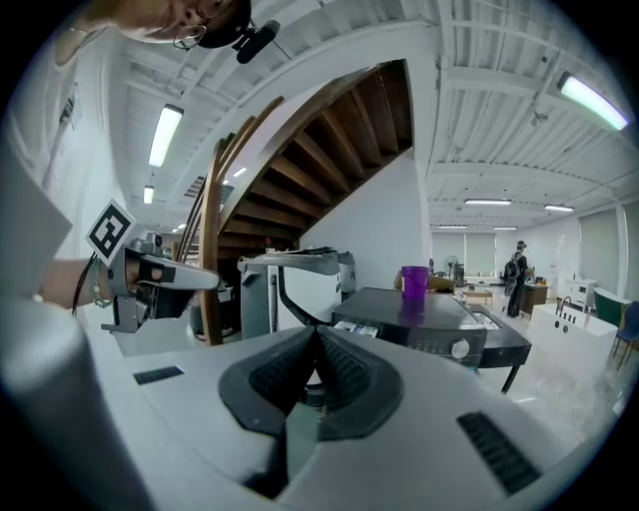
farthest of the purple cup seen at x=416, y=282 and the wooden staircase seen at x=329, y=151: The wooden staircase
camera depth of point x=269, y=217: 1.69 m
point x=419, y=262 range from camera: 1.66 m
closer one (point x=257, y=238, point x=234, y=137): Point x=234, y=137
